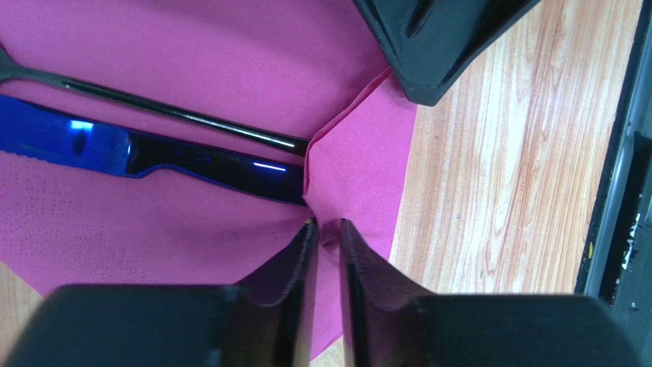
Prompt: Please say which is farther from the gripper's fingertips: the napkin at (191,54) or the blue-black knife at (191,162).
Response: the napkin

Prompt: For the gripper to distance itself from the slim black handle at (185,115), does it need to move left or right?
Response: right

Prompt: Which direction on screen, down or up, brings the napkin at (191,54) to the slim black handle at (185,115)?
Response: down

